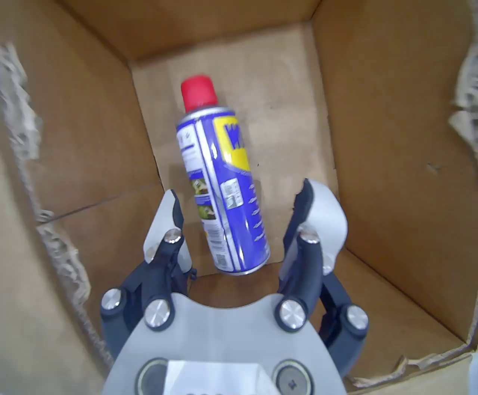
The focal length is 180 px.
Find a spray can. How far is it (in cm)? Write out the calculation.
Pixel: (211, 144)
Edges: (192, 76), (247, 273)
Apparent size = √((247 − 192)² + (273 − 76)²) = 205 px
Actual size ≈ 18.5 cm
Depth = focal length × actual size ÷ apparent size = 180 × 18.5 ÷ 205 = 16.2 cm
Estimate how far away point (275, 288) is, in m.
0.20
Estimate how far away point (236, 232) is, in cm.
16.2
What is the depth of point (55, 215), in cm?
8.6
